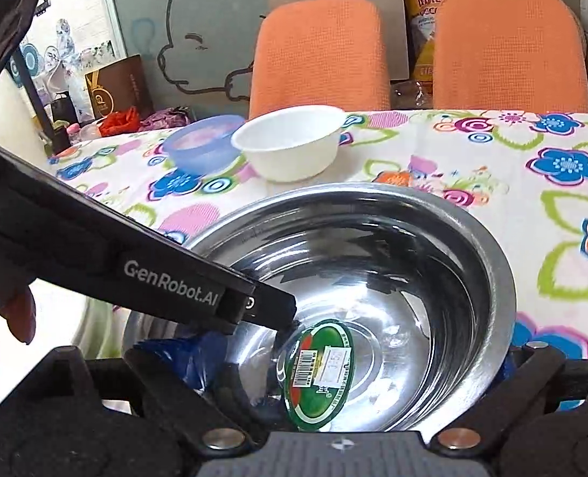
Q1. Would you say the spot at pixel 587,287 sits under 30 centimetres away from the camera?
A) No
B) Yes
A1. B

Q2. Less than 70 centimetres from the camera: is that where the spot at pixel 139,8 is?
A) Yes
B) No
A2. B

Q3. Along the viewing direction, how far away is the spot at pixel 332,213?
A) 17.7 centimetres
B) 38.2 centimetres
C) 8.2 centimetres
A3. A

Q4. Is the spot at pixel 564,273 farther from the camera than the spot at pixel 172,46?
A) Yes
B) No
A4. B

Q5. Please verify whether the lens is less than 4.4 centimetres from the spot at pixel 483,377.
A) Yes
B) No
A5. B

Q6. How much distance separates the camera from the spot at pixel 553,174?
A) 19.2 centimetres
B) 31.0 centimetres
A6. B

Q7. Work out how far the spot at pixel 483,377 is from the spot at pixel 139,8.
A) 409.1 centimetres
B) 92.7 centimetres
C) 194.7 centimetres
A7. C

